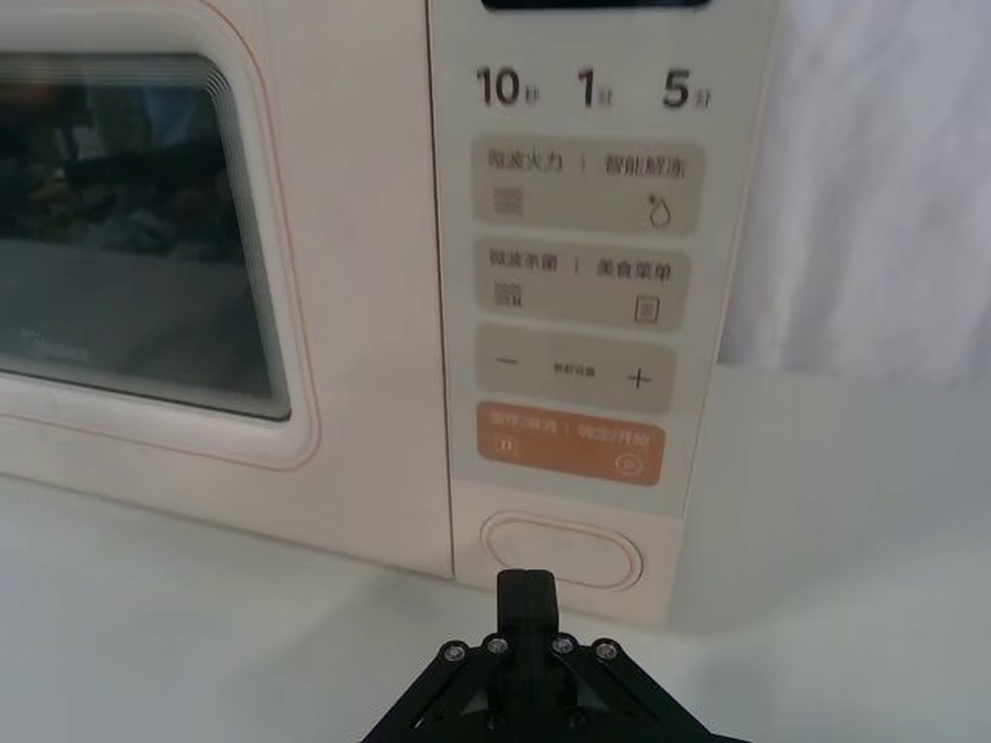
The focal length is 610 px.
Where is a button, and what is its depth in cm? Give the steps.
Pixel: (582, 370)
Edge pixels: (477, 357), (673, 382)
Size in the image = sqrt((673 - 477)**2 + (382 - 357)**2) = 198 px
Real size ~ 5.7 cm
Depth = focal length * real size / size in the image = 610 * 5.7 / 198 = 17.6 cm
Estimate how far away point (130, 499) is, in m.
0.277
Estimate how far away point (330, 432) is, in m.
0.218
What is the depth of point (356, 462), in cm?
22.1
